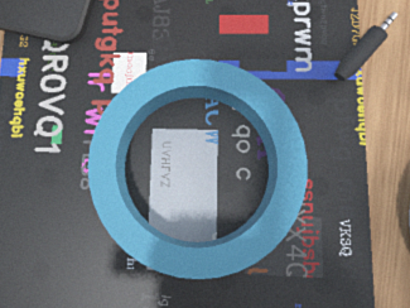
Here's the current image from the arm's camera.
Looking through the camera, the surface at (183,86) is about 19.1 cm away.
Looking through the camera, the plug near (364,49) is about 20.9 cm away.
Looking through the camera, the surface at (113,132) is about 18.8 cm away.
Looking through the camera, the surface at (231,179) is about 21.1 cm away.
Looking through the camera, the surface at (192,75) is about 19.2 cm away.
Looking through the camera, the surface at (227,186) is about 21.1 cm away.
